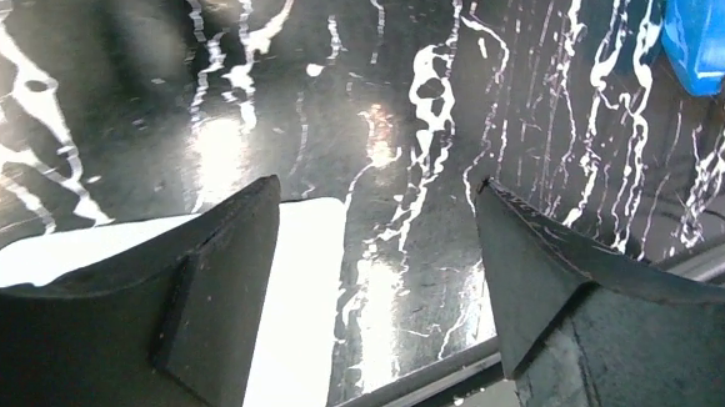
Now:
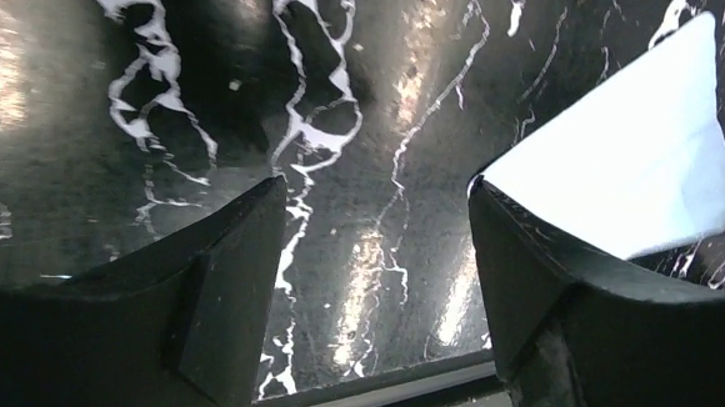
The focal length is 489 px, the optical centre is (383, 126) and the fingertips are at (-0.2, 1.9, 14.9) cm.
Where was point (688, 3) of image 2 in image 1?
[435, 52]
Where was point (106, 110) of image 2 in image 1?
out of view
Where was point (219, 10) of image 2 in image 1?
out of view
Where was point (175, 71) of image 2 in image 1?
out of view
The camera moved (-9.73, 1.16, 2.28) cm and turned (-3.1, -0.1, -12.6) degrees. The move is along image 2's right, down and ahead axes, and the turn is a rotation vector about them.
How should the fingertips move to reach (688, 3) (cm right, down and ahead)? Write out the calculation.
In image 1: (435, 52)
Lens distortion: small
With the camera's turn undone = (435, 52) rotated by (3.1, 0.1, 12.6) degrees = (454, 38)
Parallax in x = 454 - 688 = -234 px
Pixels from centre = 454 - 383 = 71 px
Depth = (focal length × move right - pixels from centre × move ahead) / parallax = (489 × (-9.73) - 71 × 2.28) / (-234) = (-4757.97 - 161.88) / (-234) = -4919.85 / (-234) = 21.0 cm
Right of the camera ≈ 13.3 cm
Down from the camera ≈ -5.4 cm
From the fingertips = (right, down, depth) - fingertips = (13.3, -5.4, 21.0) - (-0.2, 1.9, 14.9) = (13.5, -7.3, 6.1) cm
Between the fingers? no
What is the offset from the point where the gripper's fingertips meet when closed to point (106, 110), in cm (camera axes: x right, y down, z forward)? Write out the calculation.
In image 1: out of view, so can't triangulate
Estimated depth ≈ 13.1 cm
Right of the camera = (x - centre x) × depth / focal length = (106 - 383) × 13.1 / 489 = -7.4 cm
Down from the camera = (y - centre y) × depth / focal length = (110 - 126) × 13.1 / 489 = -0.4 cm
From the fingertips = (right, down, depth) - fingertips = (-7.4, -0.4, 13.1) - (-0.2, 1.9, 14.9) = (-7.2, -2.3, -1.8) cm
Between the fingers? no
